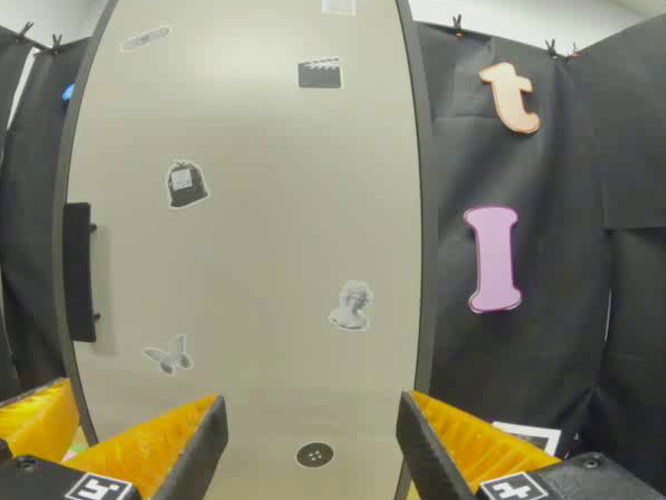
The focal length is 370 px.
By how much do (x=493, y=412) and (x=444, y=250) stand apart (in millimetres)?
521

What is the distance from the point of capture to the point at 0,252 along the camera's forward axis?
575 millimetres

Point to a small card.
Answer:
[529, 435]

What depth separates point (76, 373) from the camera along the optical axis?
265 mm

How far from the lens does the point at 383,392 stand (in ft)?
1.037

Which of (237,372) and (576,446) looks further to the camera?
(576,446)

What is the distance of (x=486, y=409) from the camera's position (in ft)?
2.669

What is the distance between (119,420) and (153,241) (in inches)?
8.20

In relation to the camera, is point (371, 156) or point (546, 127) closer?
point (371, 156)

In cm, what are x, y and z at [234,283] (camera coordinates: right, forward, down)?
(-8.3, 29.3, 3.2)

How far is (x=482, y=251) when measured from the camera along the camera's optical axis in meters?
0.857

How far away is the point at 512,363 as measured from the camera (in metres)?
0.824

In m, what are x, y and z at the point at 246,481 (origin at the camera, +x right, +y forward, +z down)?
(-0.087, 0.301, 0.279)

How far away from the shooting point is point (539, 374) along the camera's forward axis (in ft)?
2.668

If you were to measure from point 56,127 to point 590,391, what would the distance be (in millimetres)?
1748

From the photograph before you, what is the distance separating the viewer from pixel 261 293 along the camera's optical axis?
0.296 m

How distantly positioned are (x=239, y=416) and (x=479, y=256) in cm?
73.8
